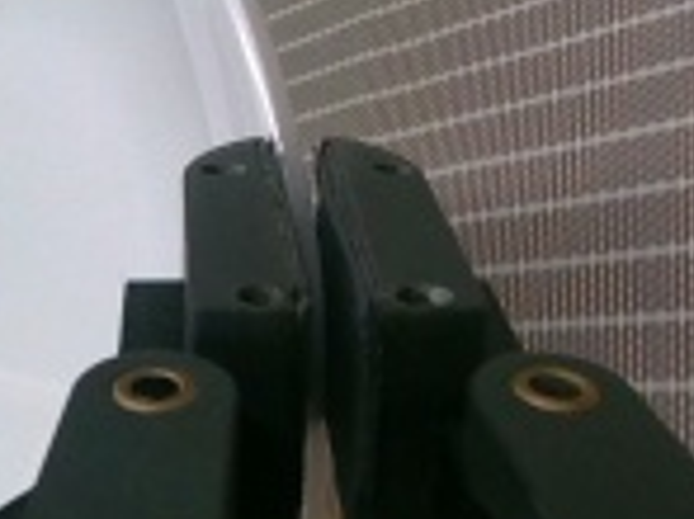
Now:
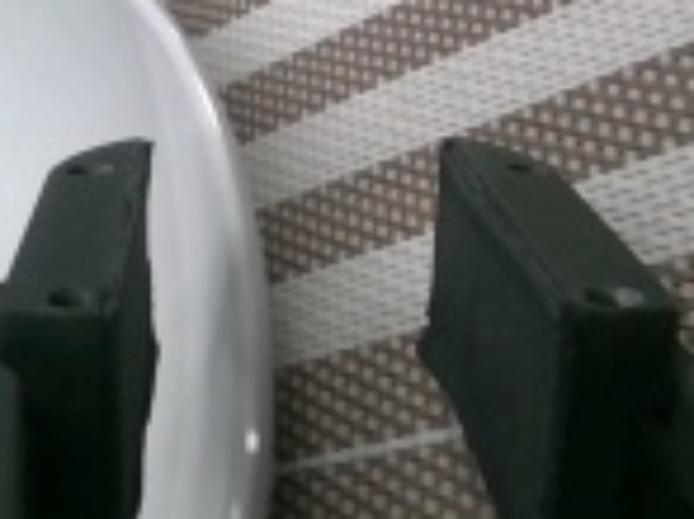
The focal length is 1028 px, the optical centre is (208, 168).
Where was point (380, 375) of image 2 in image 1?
out of view
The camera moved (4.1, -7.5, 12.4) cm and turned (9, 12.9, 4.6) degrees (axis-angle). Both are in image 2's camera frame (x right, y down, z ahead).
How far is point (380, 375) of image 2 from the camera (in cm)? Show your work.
Match in image 1: out of view, so can't triangulate
Depth ≈ 11.6 cm
